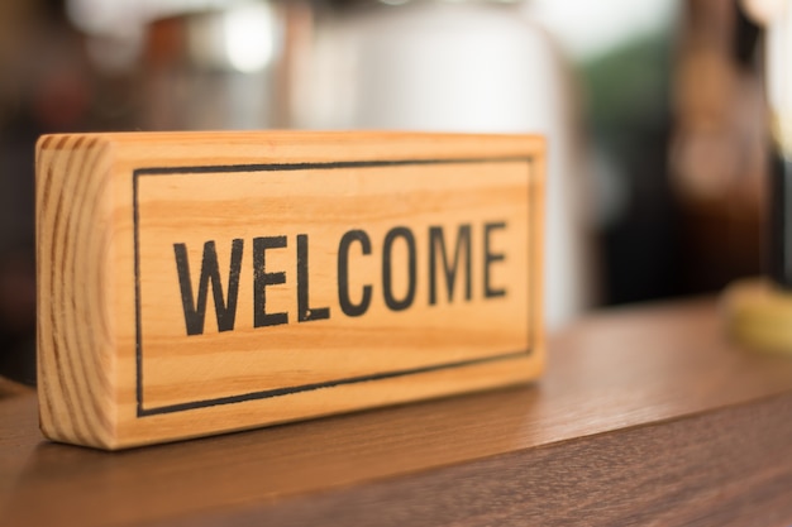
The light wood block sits 50.6 cm from the camera.
